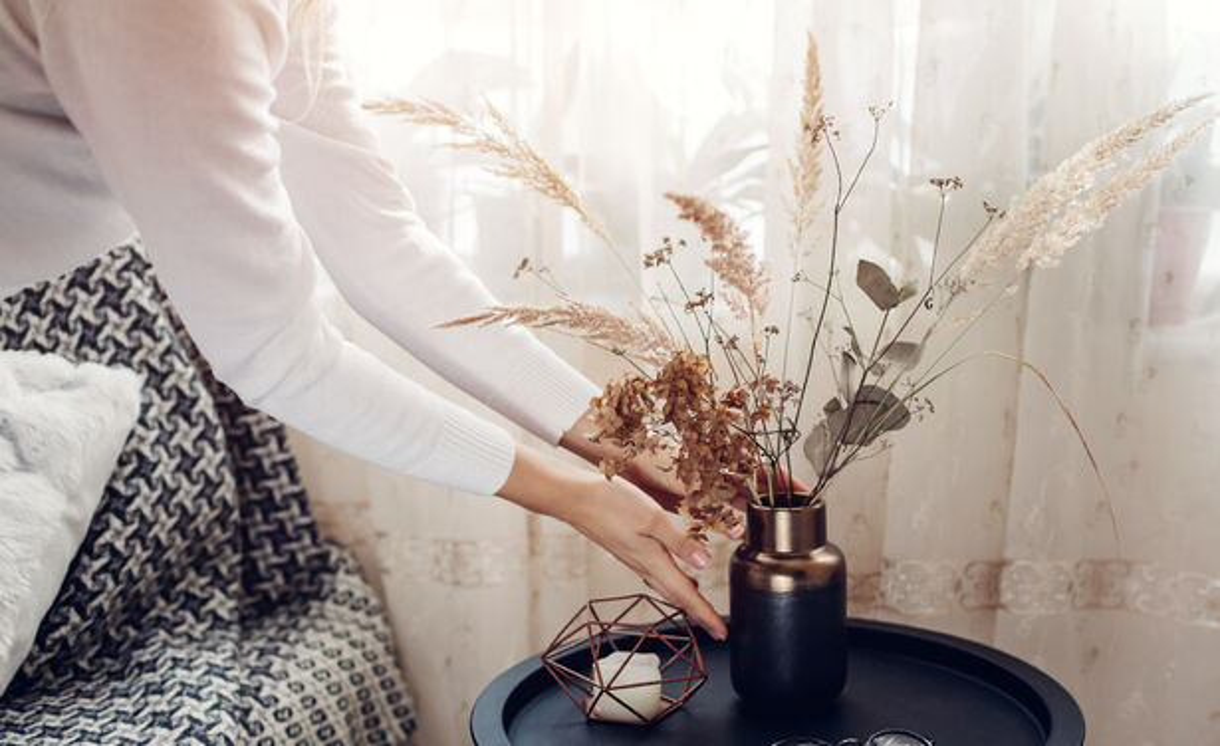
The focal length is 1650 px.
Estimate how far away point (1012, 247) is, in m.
1.408
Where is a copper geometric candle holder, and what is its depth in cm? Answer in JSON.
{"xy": [629, 639], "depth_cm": 171.0}
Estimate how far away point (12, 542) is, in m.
1.756
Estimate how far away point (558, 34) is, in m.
2.025
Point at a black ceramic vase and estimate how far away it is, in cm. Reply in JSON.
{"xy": [788, 610], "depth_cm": 148.2}
